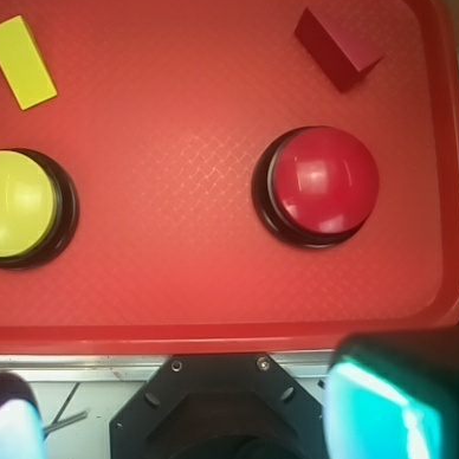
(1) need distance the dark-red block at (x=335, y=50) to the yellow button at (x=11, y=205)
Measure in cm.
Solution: 25.1 cm
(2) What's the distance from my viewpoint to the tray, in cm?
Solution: 28.3 cm
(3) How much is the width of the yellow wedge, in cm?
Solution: 3.2 cm
